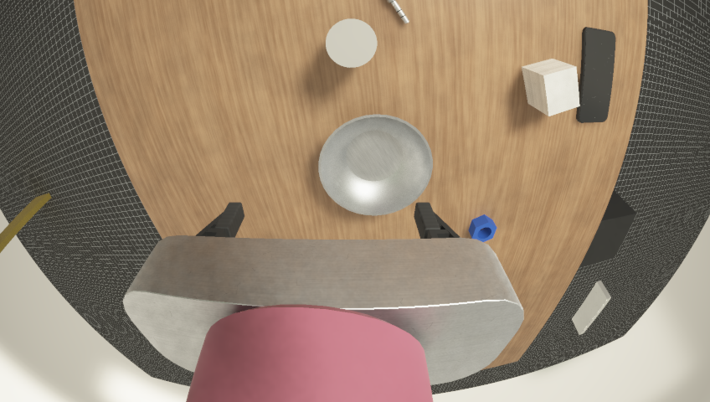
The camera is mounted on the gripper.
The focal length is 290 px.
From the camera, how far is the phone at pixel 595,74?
Approximately 0.281m
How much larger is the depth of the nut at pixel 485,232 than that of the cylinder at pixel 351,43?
Approximately 0.204m
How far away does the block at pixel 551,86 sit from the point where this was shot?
Approximately 0.261m
